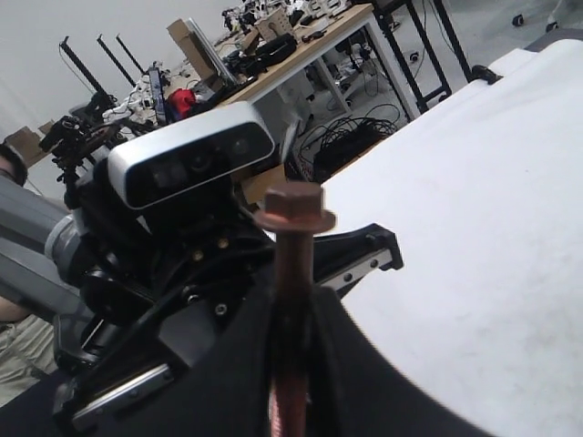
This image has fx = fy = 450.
- which one is more distant the spot at [26, 421] or the spot at [283, 25]
- the spot at [283, 25]
- which one is more distant the spot at [413, 266] or the spot at [468, 38]
- the spot at [468, 38]
- which one is more distant the spot at [300, 350] or the spot at [81, 50]
- the spot at [81, 50]
- Estimate the camera's range to the spot at [320, 365]. Use inches.
- approximately 3.6 inches
- Kindly provide the distance between the spot at [468, 38] and the spot at [413, 266]. Use inches.
- approximately 114.1 inches
- how far between the spot at [283, 25] and the spot at [26, 421]
Use inches.
- approximately 67.0 inches
